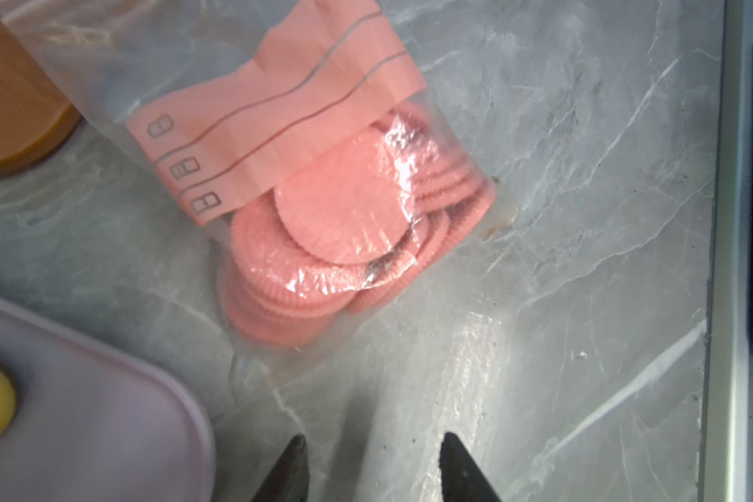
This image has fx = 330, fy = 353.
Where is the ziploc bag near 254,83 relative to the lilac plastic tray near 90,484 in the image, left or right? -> Right
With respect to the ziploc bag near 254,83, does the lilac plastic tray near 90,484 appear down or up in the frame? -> Down
